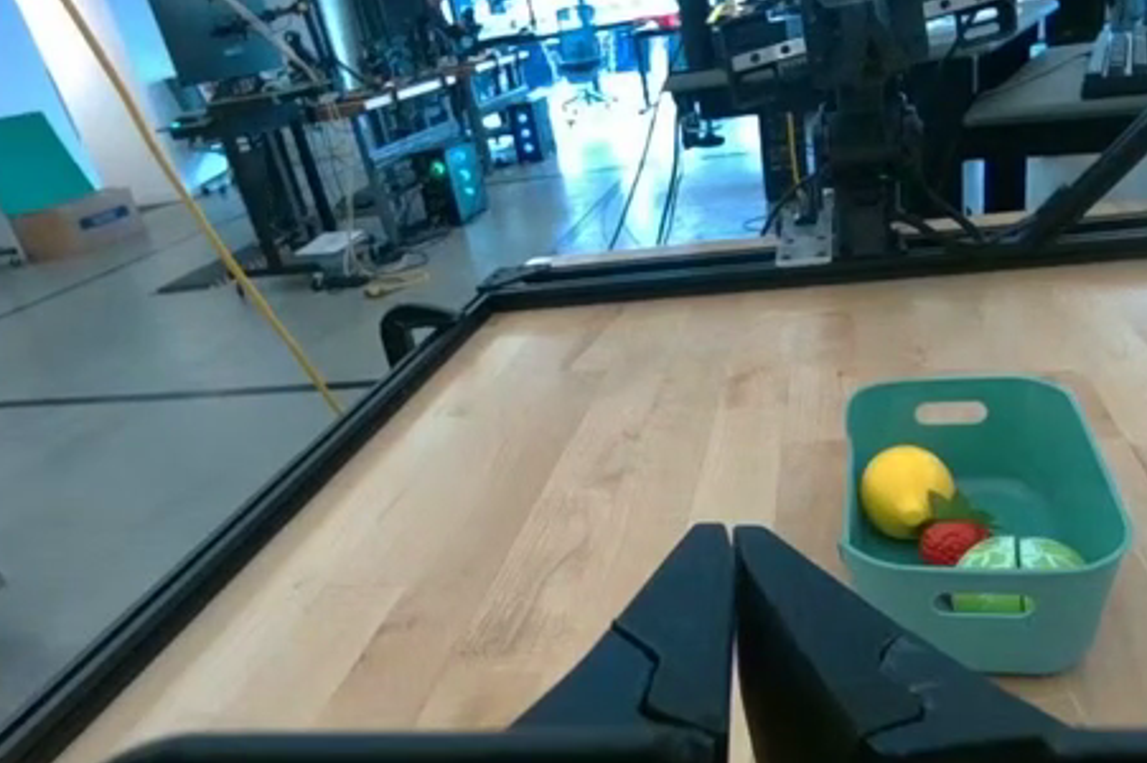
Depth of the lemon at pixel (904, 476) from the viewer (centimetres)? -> 37.0 centimetres
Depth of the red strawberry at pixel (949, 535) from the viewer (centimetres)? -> 34.4 centimetres
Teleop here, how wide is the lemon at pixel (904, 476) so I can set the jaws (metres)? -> 0.039 metres
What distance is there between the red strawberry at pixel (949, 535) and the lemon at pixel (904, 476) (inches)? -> 1.4 inches
